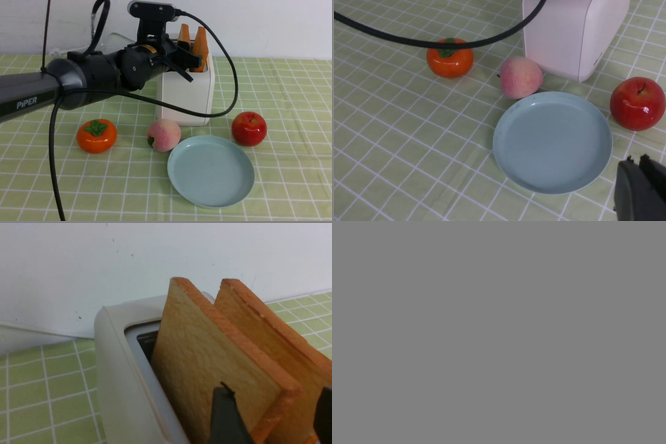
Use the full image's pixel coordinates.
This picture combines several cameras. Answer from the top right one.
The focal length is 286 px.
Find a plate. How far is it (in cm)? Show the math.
Position in the image: (552, 142)
Edge pixels: (493, 139), (612, 146)
Size in pixels = √((612 − 493)² + (146 − 139)²) = 119 px
Physical size ≈ 18.6 cm
Distance from the camera = focal length × physical size ÷ size in pixels = 286 × 18.6 ÷ 119 = 44.7 cm
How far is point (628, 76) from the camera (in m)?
0.534
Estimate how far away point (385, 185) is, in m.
0.457
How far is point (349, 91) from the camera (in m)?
0.603
